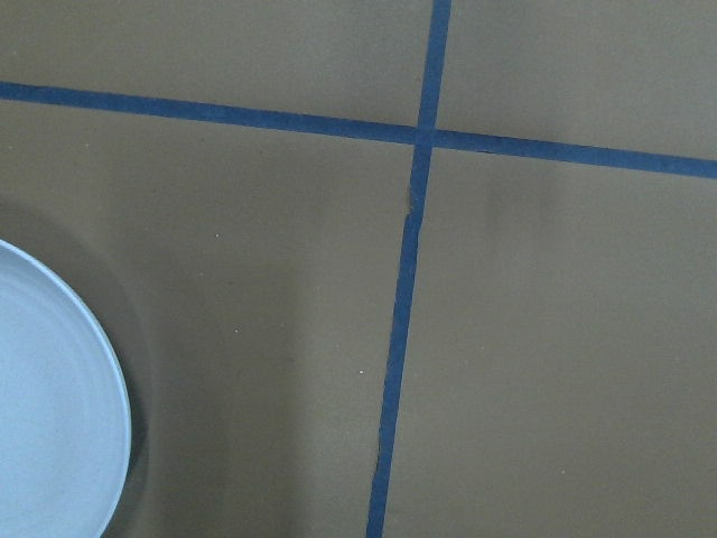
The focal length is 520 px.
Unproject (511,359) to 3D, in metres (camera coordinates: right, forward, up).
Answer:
(0.090, 0.309, -0.055)

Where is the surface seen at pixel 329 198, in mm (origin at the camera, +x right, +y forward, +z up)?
(-17, 301, 40)

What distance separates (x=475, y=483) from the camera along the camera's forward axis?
317mm

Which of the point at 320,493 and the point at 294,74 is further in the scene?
the point at 320,493

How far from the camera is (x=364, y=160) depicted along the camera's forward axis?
298mm

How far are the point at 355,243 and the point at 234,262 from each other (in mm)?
72

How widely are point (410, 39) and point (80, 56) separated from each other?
188mm

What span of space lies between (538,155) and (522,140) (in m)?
0.01

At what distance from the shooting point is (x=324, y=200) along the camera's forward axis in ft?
0.99

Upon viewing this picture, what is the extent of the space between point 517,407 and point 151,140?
0.873ft

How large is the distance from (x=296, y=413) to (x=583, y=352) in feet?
0.57

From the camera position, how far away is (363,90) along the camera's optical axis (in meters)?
0.29

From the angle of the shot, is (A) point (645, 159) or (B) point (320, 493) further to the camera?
(B) point (320, 493)

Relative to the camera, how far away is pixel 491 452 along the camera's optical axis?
315 mm

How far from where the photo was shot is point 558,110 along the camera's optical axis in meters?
0.29

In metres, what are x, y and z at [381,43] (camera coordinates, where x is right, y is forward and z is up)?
(0.012, 0.292, 0.126)

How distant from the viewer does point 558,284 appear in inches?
11.98

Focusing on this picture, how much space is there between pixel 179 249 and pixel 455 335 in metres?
0.17

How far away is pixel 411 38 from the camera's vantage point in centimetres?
29.2

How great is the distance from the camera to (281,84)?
0.29 metres

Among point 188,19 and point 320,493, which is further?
point 320,493
